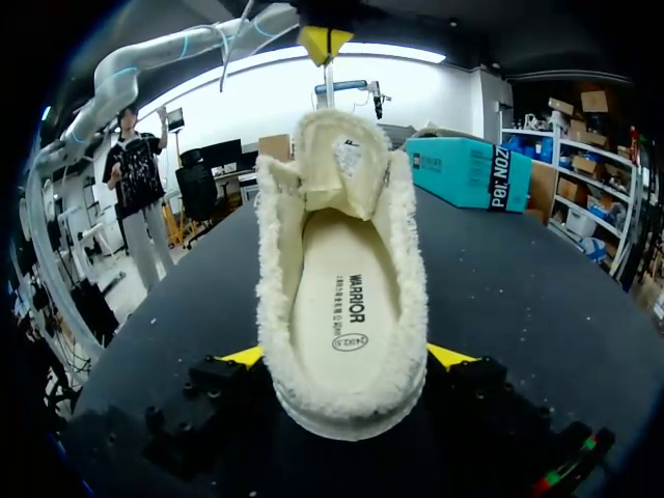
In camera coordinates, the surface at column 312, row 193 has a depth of 0.14 m.
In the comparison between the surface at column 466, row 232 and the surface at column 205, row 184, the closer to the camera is the surface at column 466, row 232.
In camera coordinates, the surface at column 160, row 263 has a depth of 1.45 m.
